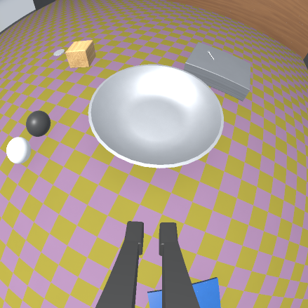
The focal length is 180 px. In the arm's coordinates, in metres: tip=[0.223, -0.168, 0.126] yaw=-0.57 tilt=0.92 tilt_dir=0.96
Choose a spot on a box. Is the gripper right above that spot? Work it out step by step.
Box: at (220, 70)
Where the gripper would land if lowered straight down: (149, 230)
Gap right in the picture ≈ 0.096 m
Gap up in the picture ≈ 0.211 m
Picture right, in the arm's axes = (cos(yaw), sin(yaw)) = (cos(-0.57), sin(-0.57)) = (0.842, -0.540)
Picture up, in the arm's axes = (-sin(yaw), cos(yaw)) = (0.540, 0.842)
Move = gap right * picture right + gap up * picture up = 0.096 * (0.842, -0.540) + 0.211 * (0.540, 0.842) = (0.195, 0.126) m
Goal = tip + move = (0.223, -0.168) + (0.195, 0.126) = (0.418, -0.042) m
Distance to move = sqrt(0.195^2 + 0.126^2) = 0.232 m
Lined up (within 0.02 m)? 0.232 >= 0.02, so no
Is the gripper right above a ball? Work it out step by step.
Ball: at (18, 150)
Where the gripper would land if lowered straight down: (149, 230)
Gap right in the picture ≈ -0.146 m
Gap up in the picture ≈ 0.065 m
Picture right, in the arm's axes = (cos(yaw), sin(yaw)) = (cos(-0.57), sin(-0.57)) = (0.842, -0.540)
Picture up, in the arm's axes = (-sin(yaw), cos(yaw)) = (0.540, 0.842)
Move = gap right * picture right + gap up * picture up = -0.146 * (0.842, -0.540) + 0.065 * (0.540, 0.842) = (-0.088, 0.134) m
Goal = tip + move = (0.223, -0.168) + (-0.088, 0.134) = (0.135, -0.034) m
Distance to move = sqrt((-0.088)^2 + 0.134^2) = 0.160 m
Lined up (within 0.02 m)? 0.160 >= 0.02, so no
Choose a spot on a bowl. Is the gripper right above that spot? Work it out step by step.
Bowl: at (156, 116)
Where the gripper would land if lowered straight down: (149, 230)
Gap right in the picture ≈ 0.003 m
Gap up in the picture ≈ 0.128 m
Picture right, in the arm's axes = (cos(yaw), sin(yaw)) = (cos(-0.57), sin(-0.57)) = (0.842, -0.540)
Picture up, in the arm's axes = (-sin(yaw), cos(yaw)) = (0.540, 0.842)
Move = gap right * picture right + gap up * picture up = 0.003 * (0.842, -0.540) + 0.128 * (0.540, 0.842) = (0.072, 0.106) m
Goal = tip + move = (0.223, -0.168) + (0.072, 0.106) = (0.295, -0.062) m
Distance to move = sqrt(0.072^2 + 0.106^2) = 0.128 m
Lined up (within 0.02 m)? 0.128 >= 0.02, so no
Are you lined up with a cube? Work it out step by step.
Cube: at (80, 54)
Where the gripper would land if lowered straight down: (149, 230)
Gap right in the picture ≈ -0.115 m
Gap up in the picture ≈ 0.234 m
Picture right, in the arm's axes = (cos(yaw), sin(yaw)) = (cos(-0.57), sin(-0.57)) = (0.842, -0.540)
Picture up, in the arm's axes = (-sin(yaw), cos(yaw)) = (0.540, 0.842)
Move = gap right * picture right + gap up * picture up = -0.115 * (0.842, -0.540) + 0.234 * (0.540, 0.842) = (0.030, 0.259) m
Goal = tip + move = (0.223, -0.168) + (0.030, 0.259) = (0.253, 0.091) m
Distance to move = sqrt(0.030^2 + 0.259^2) = 0.261 m
Lined up (within 0.02 m)? 0.261 >= 0.02, so no
